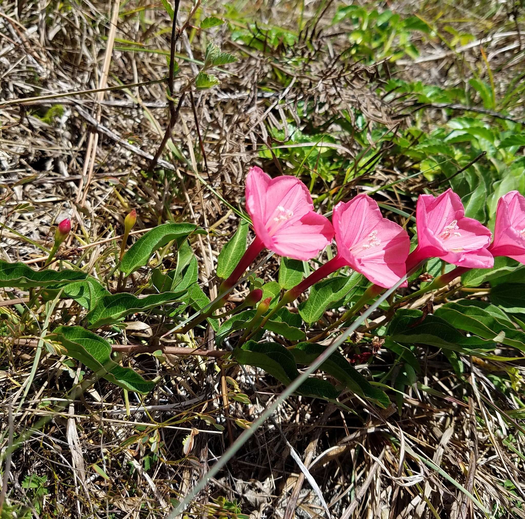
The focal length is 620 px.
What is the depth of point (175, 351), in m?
0.274
